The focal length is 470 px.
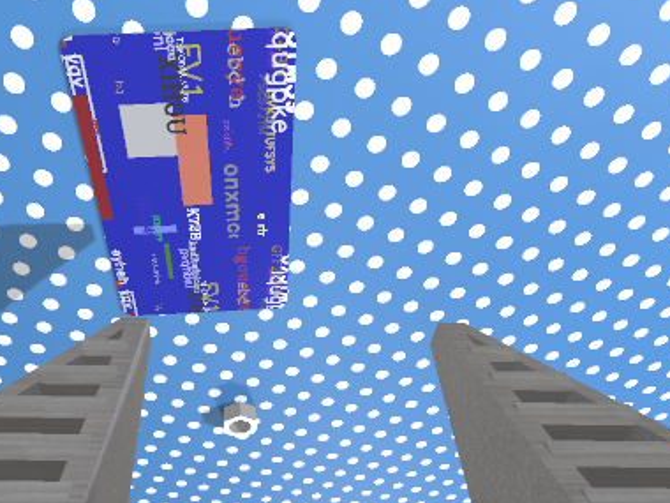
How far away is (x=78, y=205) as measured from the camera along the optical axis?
120mm

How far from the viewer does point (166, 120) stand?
11.2cm

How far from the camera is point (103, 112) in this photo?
4.20 inches

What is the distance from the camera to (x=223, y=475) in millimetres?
212

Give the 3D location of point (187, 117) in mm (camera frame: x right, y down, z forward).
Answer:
(-38, -34, 113)

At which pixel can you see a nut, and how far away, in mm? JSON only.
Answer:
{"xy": [240, 412], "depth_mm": 178}

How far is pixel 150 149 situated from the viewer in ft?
0.377

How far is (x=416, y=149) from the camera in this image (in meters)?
0.134

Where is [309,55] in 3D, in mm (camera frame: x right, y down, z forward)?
(-7, -47, 113)

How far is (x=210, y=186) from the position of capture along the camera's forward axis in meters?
0.125

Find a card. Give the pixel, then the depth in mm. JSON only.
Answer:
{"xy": [189, 163], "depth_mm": 120}

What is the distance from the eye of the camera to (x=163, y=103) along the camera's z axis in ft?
0.359
